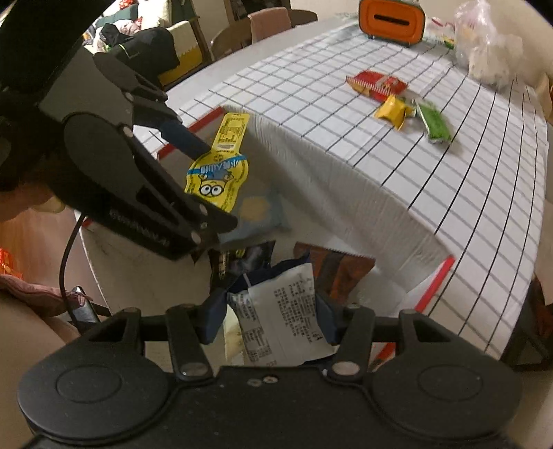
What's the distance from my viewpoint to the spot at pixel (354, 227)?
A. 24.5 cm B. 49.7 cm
A.
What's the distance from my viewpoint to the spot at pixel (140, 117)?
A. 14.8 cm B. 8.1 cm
A.
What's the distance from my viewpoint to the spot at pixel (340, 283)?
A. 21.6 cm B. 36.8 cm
A.
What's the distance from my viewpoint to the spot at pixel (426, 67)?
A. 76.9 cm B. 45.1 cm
B.
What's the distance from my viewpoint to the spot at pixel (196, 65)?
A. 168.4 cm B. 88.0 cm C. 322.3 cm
A.
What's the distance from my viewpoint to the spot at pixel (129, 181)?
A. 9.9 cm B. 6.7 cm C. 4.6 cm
A.
